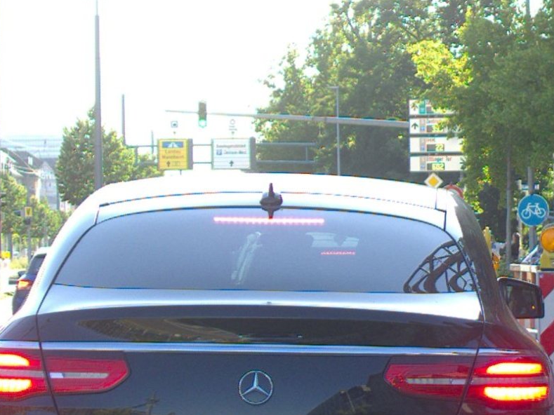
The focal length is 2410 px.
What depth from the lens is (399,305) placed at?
23.8 ft

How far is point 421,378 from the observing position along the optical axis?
23.3 feet

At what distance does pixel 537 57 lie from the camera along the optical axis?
1706 inches

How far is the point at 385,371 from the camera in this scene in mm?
6969

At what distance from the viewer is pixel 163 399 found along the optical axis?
7025 millimetres

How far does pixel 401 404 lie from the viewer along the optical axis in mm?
7015

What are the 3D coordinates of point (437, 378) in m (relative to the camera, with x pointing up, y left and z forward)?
(-0.50, -0.47, 7.04)

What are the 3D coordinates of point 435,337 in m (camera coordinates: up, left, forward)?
(-0.38, -0.47, 7.04)

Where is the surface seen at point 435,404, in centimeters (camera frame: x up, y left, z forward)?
(-58, -46, 702)

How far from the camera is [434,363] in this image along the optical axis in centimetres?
706

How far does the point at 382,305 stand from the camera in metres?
7.27

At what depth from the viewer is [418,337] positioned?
23.1ft

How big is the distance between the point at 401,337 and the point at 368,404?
222 millimetres
